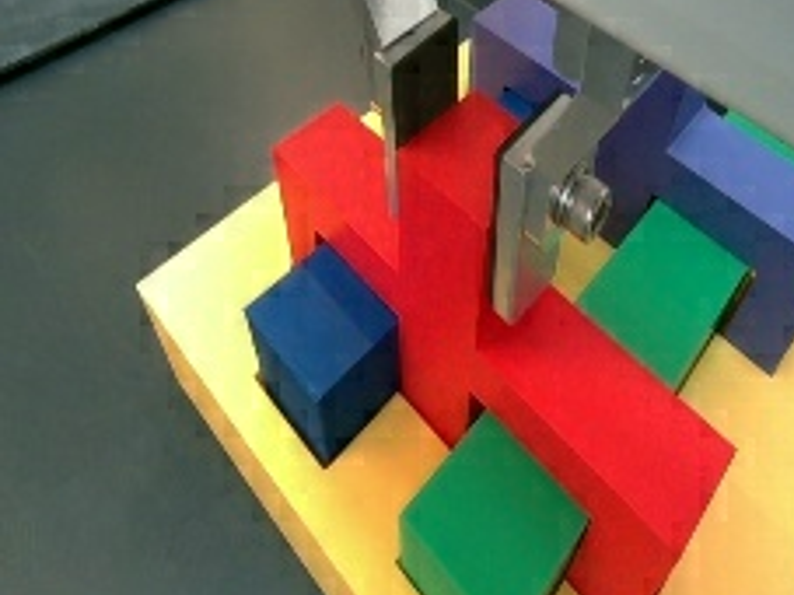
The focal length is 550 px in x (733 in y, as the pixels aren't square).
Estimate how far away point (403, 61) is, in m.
0.12
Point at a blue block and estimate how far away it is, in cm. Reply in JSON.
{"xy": [323, 341], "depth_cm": 16.7}
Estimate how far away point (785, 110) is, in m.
0.06
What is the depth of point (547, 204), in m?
0.11
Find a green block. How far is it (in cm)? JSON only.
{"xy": [491, 537], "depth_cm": 14.1}
